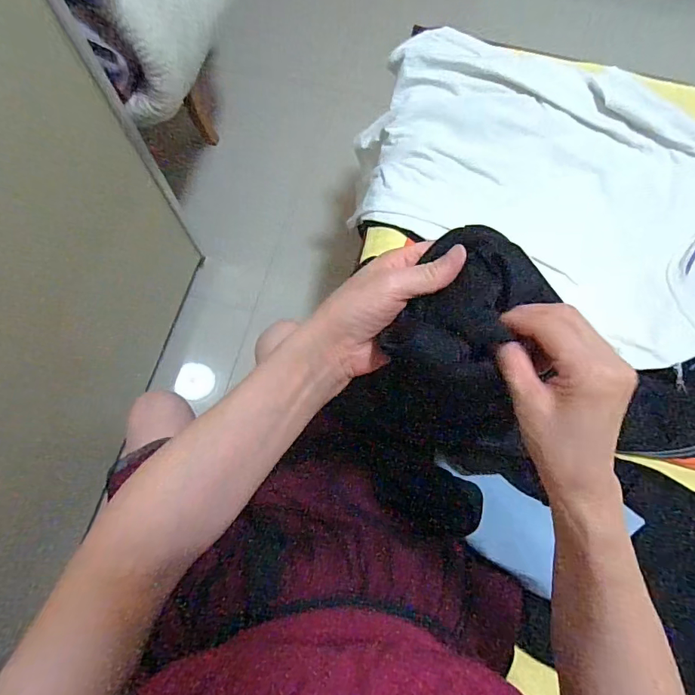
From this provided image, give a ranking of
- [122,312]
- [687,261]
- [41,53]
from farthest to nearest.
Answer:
[122,312] > [687,261] > [41,53]

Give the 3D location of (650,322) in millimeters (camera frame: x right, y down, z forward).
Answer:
(440, -37, 639)

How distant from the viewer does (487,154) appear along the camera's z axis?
72.4cm

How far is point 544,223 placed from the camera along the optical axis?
0.701 metres

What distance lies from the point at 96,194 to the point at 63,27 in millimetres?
250

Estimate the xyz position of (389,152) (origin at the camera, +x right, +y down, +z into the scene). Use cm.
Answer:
(7.3, -33.7, 75.8)

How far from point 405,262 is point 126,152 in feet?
2.326

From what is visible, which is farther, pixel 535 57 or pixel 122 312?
pixel 122 312

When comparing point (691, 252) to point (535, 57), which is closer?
point (691, 252)

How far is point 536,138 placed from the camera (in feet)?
2.368

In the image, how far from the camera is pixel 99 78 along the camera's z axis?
26.52 inches

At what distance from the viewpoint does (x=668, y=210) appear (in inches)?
28.06

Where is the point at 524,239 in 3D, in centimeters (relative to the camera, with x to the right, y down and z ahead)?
(28.0, -17.1, 69.4)

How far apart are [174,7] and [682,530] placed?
1121mm

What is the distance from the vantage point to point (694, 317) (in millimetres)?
629

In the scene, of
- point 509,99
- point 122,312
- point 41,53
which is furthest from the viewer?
point 122,312

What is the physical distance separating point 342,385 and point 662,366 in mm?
546

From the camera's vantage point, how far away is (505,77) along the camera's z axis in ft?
2.449

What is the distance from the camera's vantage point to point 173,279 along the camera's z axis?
1.044m

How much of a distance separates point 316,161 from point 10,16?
961 mm

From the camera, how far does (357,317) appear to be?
0.289m

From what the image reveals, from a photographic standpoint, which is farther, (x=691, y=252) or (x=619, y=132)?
(x=619, y=132)

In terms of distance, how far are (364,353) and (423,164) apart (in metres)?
0.544
